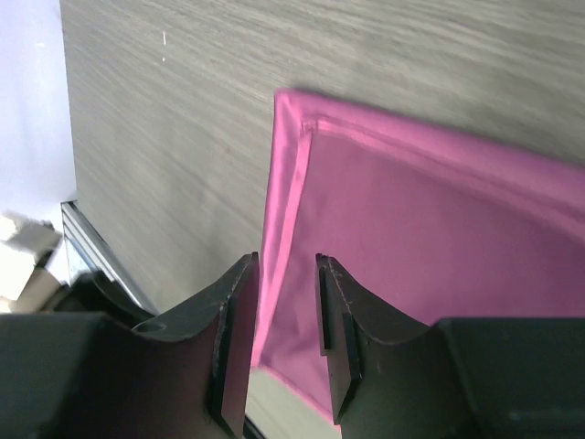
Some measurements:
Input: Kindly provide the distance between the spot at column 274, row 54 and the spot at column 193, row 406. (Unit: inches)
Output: 8.8
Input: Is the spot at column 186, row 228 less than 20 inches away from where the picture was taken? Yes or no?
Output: Yes.
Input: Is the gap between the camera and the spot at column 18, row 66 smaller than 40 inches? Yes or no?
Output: Yes.
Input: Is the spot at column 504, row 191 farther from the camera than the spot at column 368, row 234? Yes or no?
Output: No.
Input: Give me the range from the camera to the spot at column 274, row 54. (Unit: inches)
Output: 9.3
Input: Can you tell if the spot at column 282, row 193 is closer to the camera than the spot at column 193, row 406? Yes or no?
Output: No.
